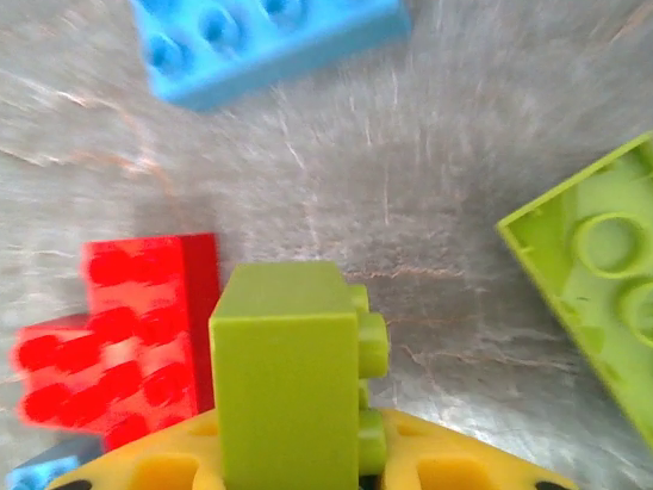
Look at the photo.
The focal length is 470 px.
Question: Is the light blue lego near (265, 26) nearer than 2.9 in to the camera or not?
Answer: No.

Question: How far is the upturned green lego near (610, 283) from me, looking through this camera? Round it.
Answer: Roughly 4 in.

Question: Compare the depth of the lime green lego near (283, 378) and the spot at pixel (383, 146); which is closer to the camera?
Answer: The lime green lego near (283, 378).

Question: the depth at the red lego near (122, 330)? Round it.
Answer: Roughly 5 in.

Question: Please report the distance between the lens and the spot at pixel (624, 458). Round it.
Answer: Roughly 4 in.

